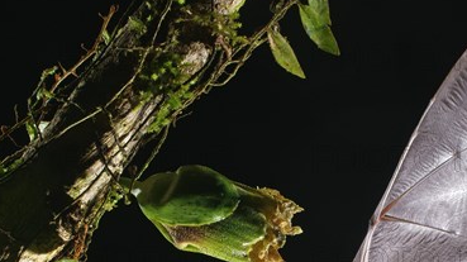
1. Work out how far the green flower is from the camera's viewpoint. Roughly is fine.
That's 368mm.
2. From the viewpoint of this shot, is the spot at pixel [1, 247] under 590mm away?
Yes
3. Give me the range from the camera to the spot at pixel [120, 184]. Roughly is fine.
Around 390mm.
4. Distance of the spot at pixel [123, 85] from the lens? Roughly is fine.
I'd say 385mm.
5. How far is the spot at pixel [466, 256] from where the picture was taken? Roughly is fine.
439mm.
